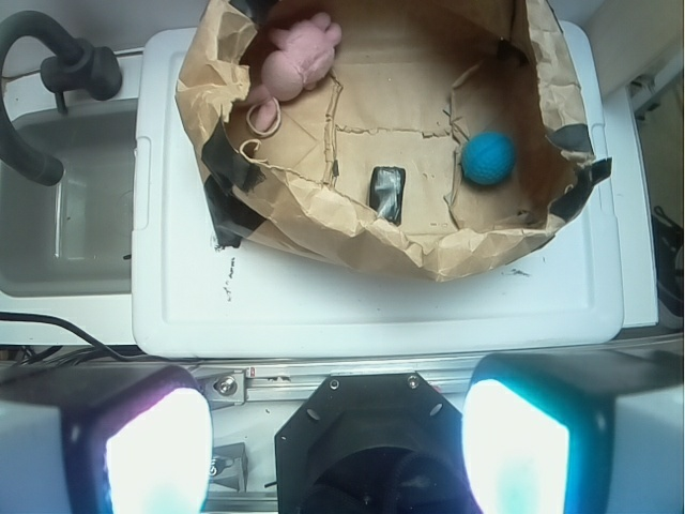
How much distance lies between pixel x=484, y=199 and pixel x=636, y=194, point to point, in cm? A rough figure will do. 14 cm.
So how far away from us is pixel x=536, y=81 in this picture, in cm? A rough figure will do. 20 cm.
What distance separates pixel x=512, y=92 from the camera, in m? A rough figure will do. 0.29 m.
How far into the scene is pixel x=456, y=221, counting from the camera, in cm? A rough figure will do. 29 cm.
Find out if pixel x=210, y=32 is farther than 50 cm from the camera No.
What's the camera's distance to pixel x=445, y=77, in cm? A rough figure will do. 30 cm.
